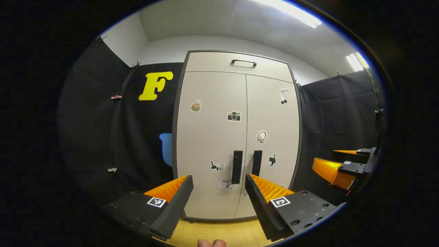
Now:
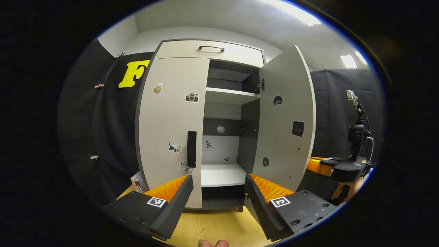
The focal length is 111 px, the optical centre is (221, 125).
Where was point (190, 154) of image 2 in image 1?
[236, 172]
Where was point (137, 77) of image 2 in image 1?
[159, 89]
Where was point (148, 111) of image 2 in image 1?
[187, 130]
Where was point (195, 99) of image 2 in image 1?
[238, 118]
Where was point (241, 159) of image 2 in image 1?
hidden
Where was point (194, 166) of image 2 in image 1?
[237, 182]
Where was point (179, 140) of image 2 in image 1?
[222, 159]
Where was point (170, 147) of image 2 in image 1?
[213, 166]
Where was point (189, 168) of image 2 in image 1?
[231, 185]
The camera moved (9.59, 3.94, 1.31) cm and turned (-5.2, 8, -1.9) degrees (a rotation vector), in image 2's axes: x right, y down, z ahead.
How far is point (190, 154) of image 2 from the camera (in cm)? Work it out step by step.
Match in image 1: (236, 172)
Lens distortion: too large to triangulate
Estimated depth: about 34.7 cm
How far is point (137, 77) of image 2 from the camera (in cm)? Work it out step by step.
Match in image 1: (159, 89)
Lens distortion: too large to triangulate
Estimated depth: about 60.2 cm
